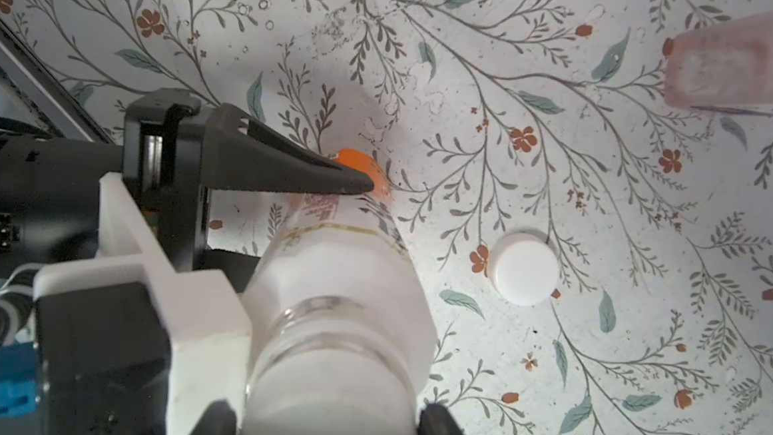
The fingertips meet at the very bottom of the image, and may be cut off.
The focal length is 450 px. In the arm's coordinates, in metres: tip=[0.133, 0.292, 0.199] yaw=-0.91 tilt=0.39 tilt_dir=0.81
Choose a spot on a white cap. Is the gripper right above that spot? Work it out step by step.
White cap: at (521, 259)
Spot straight below the gripper: (330, 432)
Error right in the image ≈ 0.104 m
Error up in the image ≈ -0.008 m, after correcting for the viewing angle (in raw pixels, the point is above the landing spot)
Image right, in the arm's axes = (cos(yaw), sin(yaw)) = (cos(-0.91), sin(-0.91)) = (0.614, -0.790)
Image up, in the arm's axes = (-sin(yaw), cos(yaw)) = (0.790, 0.614)
Move = error right × image right + error up × image up = 0.104 × (0.614, -0.790) + (-0.008) × (0.790, 0.614) = (0.058, -0.087) m
Goal = tip + move = (0.133, 0.292) + (0.058, -0.087) = (0.191, 0.205) m
Length of the move = √(0.058² + (-0.087)²) = 0.105 m
Lined up (within 0.02 m)? 0.105 ≥ 0.02, so no
